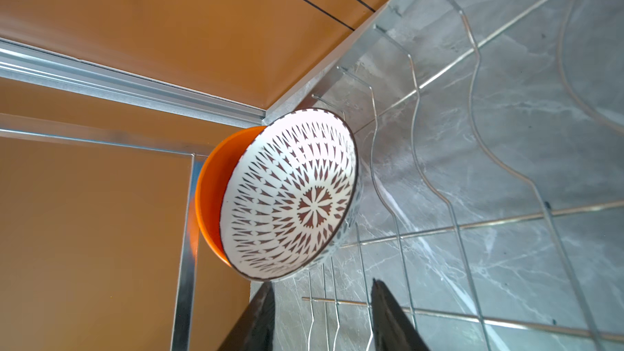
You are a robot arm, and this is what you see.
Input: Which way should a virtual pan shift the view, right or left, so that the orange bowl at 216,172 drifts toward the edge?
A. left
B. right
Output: B
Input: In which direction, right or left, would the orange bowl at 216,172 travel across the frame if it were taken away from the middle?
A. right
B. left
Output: B
